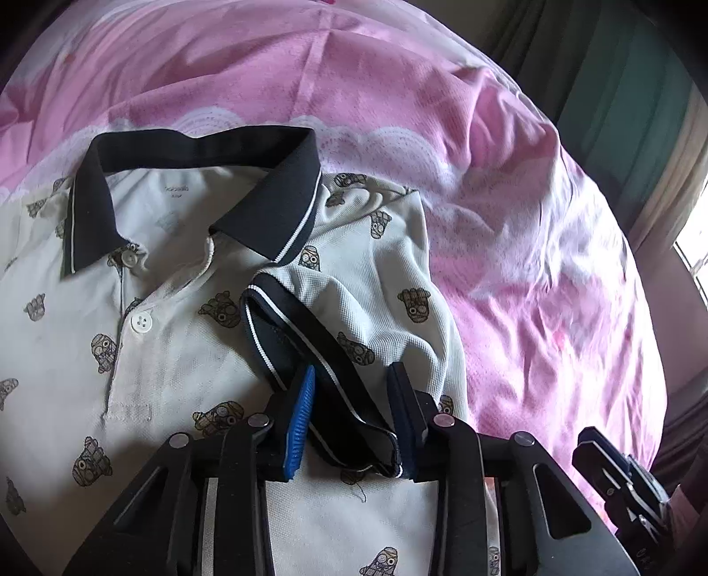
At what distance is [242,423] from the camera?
0.248 ft

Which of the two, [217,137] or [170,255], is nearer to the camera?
[170,255]

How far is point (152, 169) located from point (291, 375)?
15.9 centimetres

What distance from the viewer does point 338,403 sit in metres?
0.112

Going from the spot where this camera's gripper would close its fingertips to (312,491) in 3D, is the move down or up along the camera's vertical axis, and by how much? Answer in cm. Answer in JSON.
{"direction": "down", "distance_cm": 5.0}

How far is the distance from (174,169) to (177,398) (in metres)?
0.142

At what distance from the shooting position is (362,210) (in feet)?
0.543

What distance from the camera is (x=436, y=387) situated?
0.390 ft

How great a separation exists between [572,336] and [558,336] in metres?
0.032

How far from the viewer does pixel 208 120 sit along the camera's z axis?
0.148m

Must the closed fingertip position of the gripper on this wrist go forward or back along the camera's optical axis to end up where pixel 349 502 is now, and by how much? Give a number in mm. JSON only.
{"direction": "back", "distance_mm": 30}

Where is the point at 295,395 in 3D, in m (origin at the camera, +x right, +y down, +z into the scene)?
(-0.020, 0.034, 0.093)

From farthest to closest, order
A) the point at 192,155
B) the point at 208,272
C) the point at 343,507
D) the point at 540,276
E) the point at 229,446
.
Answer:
the point at 540,276 > the point at 192,155 > the point at 208,272 > the point at 343,507 > the point at 229,446

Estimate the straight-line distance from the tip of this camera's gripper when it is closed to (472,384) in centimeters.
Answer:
8.3

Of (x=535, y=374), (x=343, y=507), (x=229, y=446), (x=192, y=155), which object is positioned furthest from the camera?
(x=535, y=374)

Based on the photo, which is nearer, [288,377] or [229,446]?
[229,446]

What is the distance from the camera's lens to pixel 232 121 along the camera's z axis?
15.4 centimetres

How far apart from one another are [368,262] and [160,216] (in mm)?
133

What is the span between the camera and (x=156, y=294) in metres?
0.106

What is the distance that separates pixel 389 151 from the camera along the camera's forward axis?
178 mm

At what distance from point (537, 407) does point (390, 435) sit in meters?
0.137

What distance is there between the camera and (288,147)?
14.7 centimetres

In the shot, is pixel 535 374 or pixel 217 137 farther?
pixel 535 374

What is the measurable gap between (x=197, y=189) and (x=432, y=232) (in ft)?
0.535

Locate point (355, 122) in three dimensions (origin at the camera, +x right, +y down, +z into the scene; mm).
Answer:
(4, -129, 167)

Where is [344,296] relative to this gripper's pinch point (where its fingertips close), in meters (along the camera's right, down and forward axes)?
(-0.003, -0.037, 0.001)

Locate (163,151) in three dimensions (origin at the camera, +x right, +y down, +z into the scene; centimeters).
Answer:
(-12.5, -10.0, 13.0)
